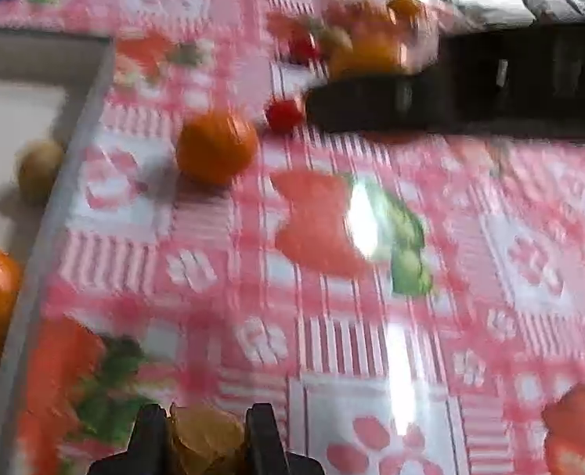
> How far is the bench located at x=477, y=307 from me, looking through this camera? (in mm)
231 millimeters
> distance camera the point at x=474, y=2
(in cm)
158.8 centimeters
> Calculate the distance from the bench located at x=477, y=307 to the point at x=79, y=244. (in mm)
189 millimeters
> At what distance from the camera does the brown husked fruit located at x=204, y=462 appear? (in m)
0.094 meters
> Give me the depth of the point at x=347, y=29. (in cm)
39.0 centimeters
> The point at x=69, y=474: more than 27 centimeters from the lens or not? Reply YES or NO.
NO
